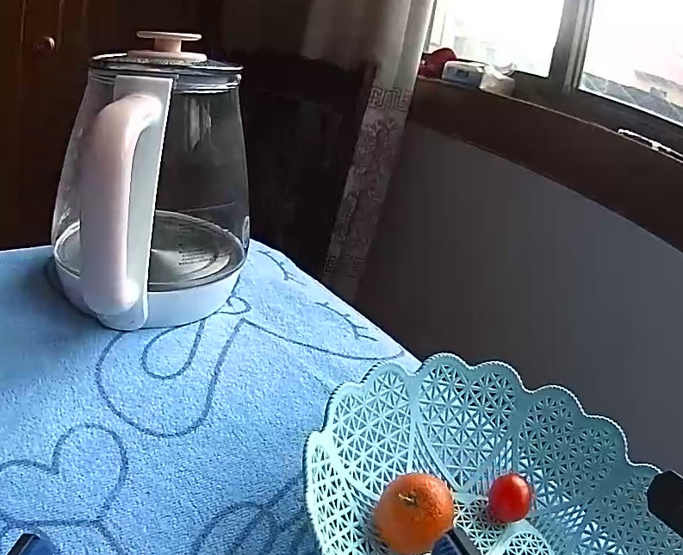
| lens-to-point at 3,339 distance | 29.8 centimeters |
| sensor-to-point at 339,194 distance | 116.4 centimeters |
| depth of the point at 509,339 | 89.8 centimeters |
